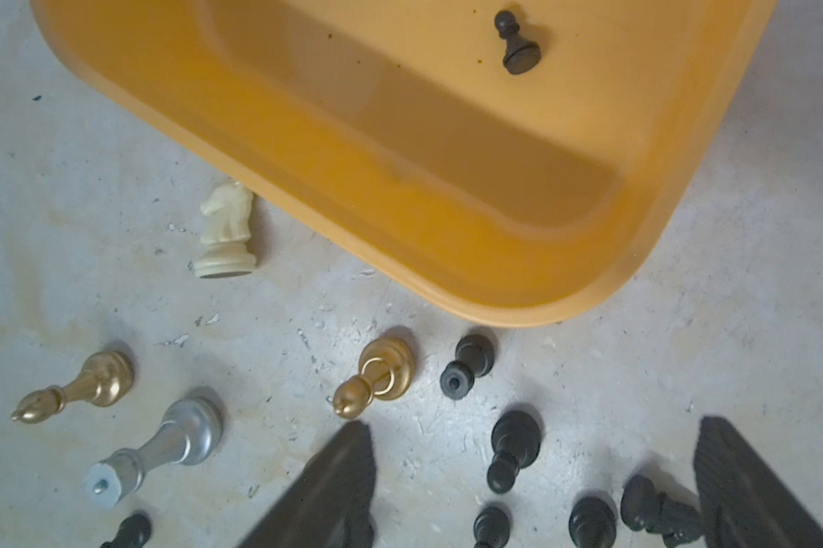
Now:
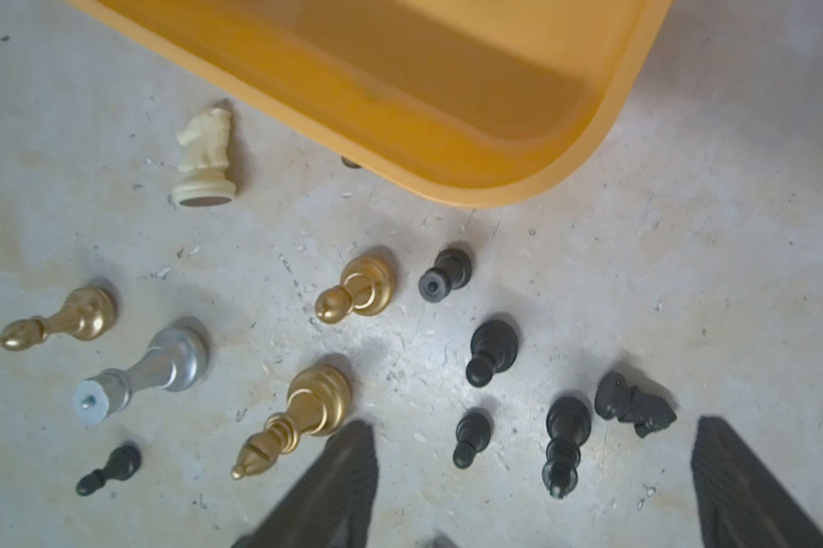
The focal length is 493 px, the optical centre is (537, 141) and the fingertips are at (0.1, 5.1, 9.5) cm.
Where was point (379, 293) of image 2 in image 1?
[399, 377]
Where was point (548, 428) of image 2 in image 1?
[571, 532]
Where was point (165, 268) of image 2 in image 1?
[183, 336]
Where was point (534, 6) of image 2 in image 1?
[567, 90]
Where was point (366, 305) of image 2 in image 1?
[385, 391]
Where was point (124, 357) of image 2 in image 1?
[139, 425]
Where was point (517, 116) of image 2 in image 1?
[546, 204]
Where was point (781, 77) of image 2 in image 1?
out of view
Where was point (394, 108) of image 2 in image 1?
[419, 189]
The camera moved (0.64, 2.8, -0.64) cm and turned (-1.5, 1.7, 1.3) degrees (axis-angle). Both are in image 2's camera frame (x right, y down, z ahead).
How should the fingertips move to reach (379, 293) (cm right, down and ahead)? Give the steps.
In image 1: (399, 377)
Lens distortion: small
Without the rotation = (399, 377) rotated by (1.5, -1.7, -1.3) degrees = (390, 366)
Disparity in y = 366 - 293 = 73 px
Pixels from centre = 366 - 141 = 225 px
Depth = (focal length × move down - pixels from centre × move ahead) / disparity = (493 × 2.8 - 225 × (-0.64)) / 73 = (1380.4 - (-144)) / 73 = 1524.4 / 73 = 20.9 cm
Right of the camera ≈ -6.6 cm
Down from the camera ≈ 6.0 cm
Offset = (right, down, depth) - fingertips = (-6.6, 6.0, 20.9) - (0.1, 5.1, 9.5) = (-6.7, 0.9, 11.4) cm
Between the fingers? no
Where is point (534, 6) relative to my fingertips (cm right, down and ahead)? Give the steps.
In image 1: (567, 90)
Lens distortion: small, but non-square pixels can throw off triangulation
Depth ≈ 20.8 cm
Right of the camera ≈ -0.1 cm
Down from the camera ≈ -5.3 cm
Offset = (right, down, depth) - fingertips = (-0.1, -5.3, 20.8) - (0.1, 5.1, 9.5) = (-0.2, -10.4, 11.3) cm
Between the fingers? no
